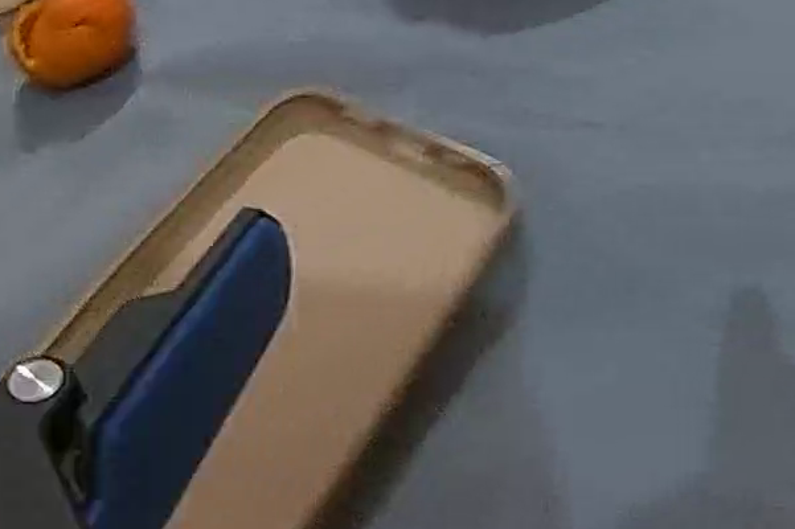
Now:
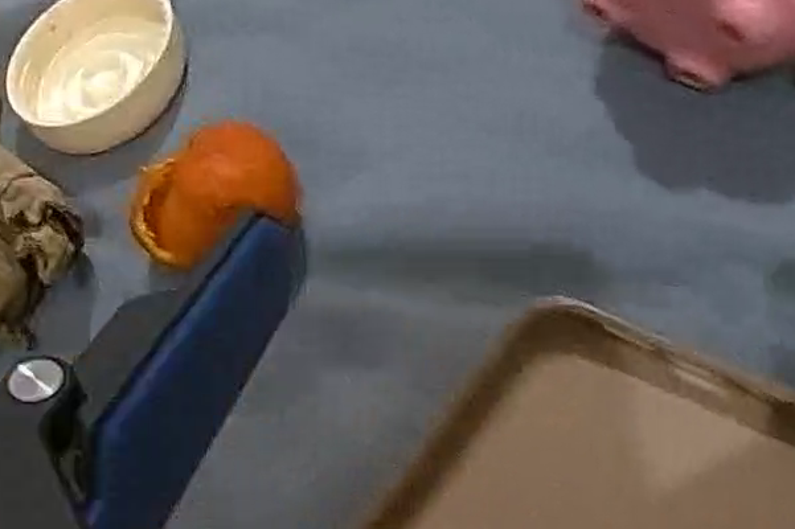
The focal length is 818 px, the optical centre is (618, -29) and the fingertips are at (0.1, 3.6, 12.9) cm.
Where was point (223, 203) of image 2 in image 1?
[76, 17]
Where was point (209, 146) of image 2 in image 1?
out of view
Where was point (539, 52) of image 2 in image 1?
out of view
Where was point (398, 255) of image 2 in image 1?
[204, 71]
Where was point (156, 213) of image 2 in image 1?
[28, 31]
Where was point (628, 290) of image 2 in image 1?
[367, 88]
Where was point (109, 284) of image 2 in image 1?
out of view
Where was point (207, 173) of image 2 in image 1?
out of view
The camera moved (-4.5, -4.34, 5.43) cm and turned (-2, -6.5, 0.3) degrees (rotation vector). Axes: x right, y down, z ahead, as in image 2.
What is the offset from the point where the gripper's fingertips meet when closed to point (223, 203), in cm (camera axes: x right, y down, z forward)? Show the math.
In image 1: (76, 17)
Lens distortion: too large to triangulate
Estimated depth ≈ 16.0 cm
Right of the camera ≈ -8.7 cm
Down from the camera ≈ 5.1 cm
From the fingertips = (right, down, depth) - fingertips = (-8.7, 5.1, 16.0) - (0.1, 3.6, 12.9) = (-8.8, 1.5, 3.1) cm
Would the fingertips close on that exact spot? no
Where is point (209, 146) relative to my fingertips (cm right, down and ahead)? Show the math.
In image 1: out of view, so can't triangulate
Estimated depth ≈ 16.7 cm
Right of the camera ≈ -9.4 cm
Down from the camera ≈ 4.0 cm
From the fingertips = (right, down, depth) - fingertips = (-9.4, 4.0, 16.7) - (0.1, 3.6, 12.9) = (-9.5, 0.4, 3.8) cm
Would the fingertips close on that exact spot? no
